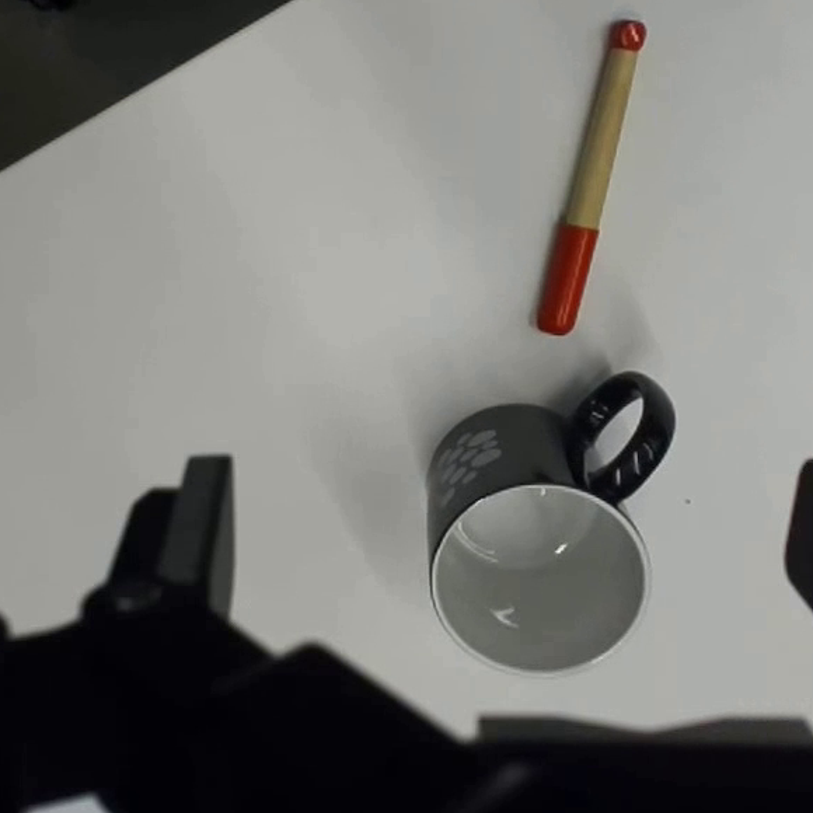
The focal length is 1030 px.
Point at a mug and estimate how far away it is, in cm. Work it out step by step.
Pixel: (538, 557)
Endpoints: (515, 670), (557, 413)
Span in pixels = √((557 - 515)² + (670 - 413)²) = 260 px
Physical span ≈ 12.2 cm
Distance from the camera = focal length · physical span / span in pixels = 1030 · 12.2 / 260 = 48.3 cm
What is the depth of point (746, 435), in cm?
48.9
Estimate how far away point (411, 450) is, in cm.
51.1
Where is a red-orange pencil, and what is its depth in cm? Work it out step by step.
Pixel: (576, 234)
Endpoints: (552, 334), (628, 22)
Span in pixels = √((628 - 552)² + (334 - 22)²) = 321 px
Physical span ≈ 13.8 cm
Distance from the camera = focal length · physical span / span in pixels = 1030 · 13.8 / 321 = 44.3 cm
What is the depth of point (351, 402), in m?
0.508
